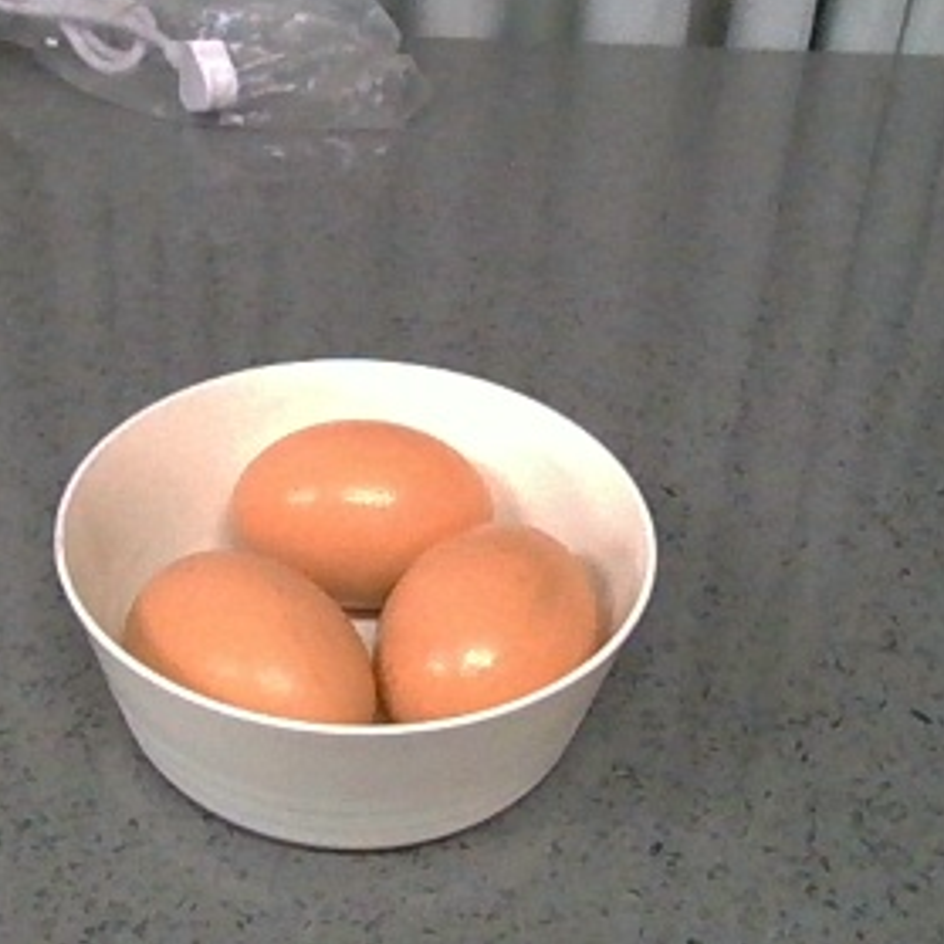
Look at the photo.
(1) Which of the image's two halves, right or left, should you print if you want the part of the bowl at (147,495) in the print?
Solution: Left.
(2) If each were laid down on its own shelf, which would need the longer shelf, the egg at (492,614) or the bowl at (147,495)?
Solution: The bowl.
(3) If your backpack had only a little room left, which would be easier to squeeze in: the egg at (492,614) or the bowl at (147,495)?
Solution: The egg.
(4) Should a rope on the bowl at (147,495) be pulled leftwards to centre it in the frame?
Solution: No.
